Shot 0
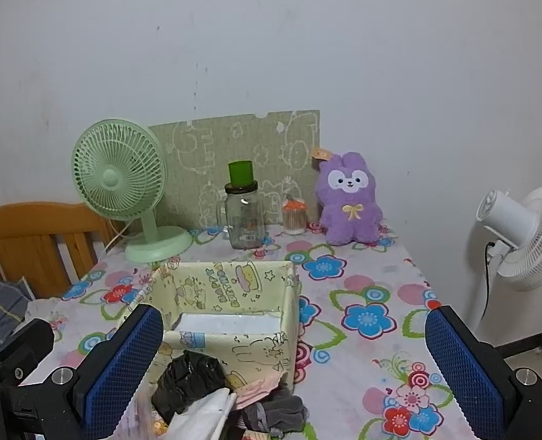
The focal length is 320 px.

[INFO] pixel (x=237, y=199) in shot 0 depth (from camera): 66.6 cm
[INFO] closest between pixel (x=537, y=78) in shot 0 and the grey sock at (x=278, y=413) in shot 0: the grey sock at (x=278, y=413) in shot 0
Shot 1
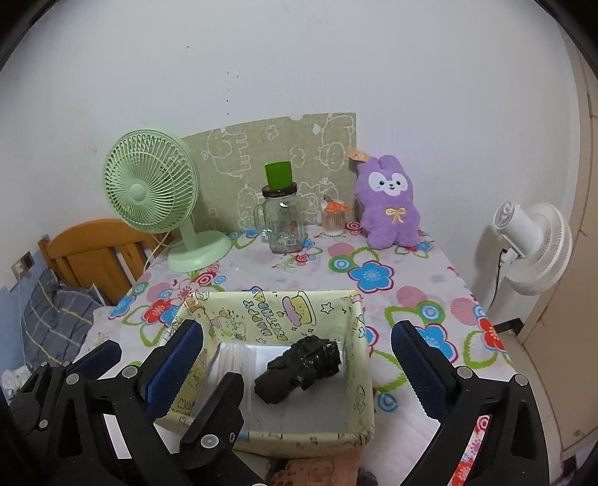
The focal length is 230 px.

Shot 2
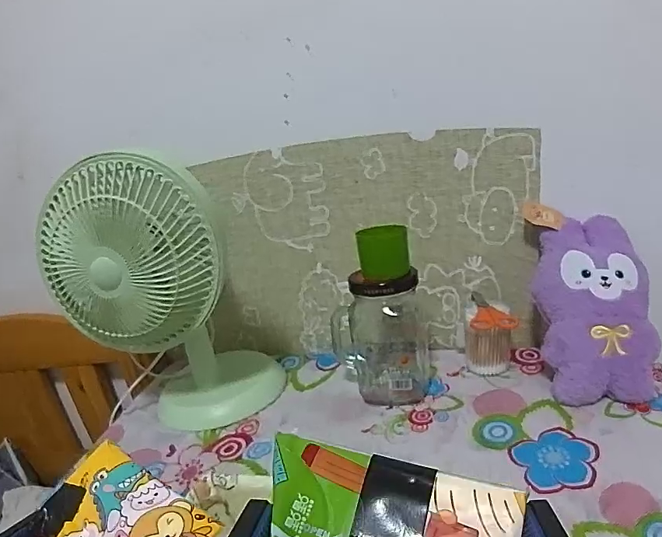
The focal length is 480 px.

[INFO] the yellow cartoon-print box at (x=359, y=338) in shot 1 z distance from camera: 18.0 cm
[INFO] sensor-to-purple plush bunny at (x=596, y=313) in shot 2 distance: 43.6 cm
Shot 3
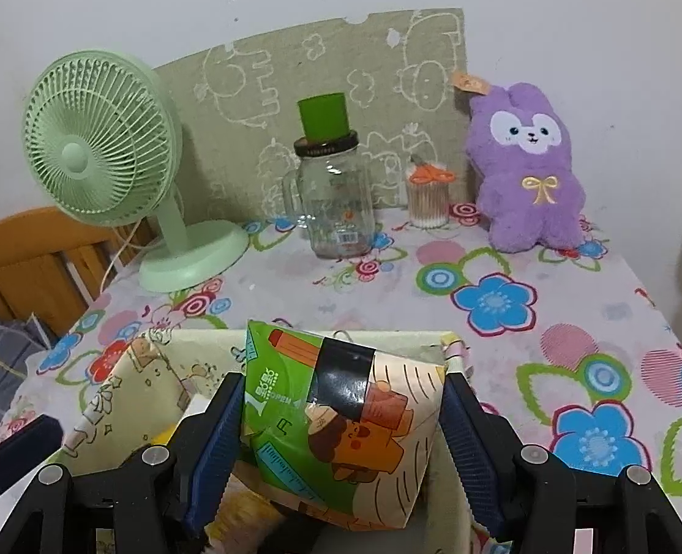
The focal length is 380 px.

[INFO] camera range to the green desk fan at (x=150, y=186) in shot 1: 34.2 cm
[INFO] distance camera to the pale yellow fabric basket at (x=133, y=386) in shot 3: 19.9 cm
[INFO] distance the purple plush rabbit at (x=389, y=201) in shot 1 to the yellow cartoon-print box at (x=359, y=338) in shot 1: 34.9 cm
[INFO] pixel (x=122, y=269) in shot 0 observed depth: 65.0 cm
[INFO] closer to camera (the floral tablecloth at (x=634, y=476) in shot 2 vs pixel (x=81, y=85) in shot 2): the floral tablecloth at (x=634, y=476) in shot 2
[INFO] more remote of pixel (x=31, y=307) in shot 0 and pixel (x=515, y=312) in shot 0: pixel (x=515, y=312) in shot 0
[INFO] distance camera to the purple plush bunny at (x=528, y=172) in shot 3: 36.9 cm
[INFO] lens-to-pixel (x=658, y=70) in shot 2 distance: 45.1 cm
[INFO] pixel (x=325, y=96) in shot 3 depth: 36.8 cm
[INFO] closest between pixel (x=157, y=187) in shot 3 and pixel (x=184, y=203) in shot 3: pixel (x=157, y=187) in shot 3
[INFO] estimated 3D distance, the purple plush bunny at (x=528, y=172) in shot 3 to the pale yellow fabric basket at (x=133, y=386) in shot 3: 41.7 cm
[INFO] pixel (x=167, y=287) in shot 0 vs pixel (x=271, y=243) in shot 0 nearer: pixel (x=167, y=287) in shot 0
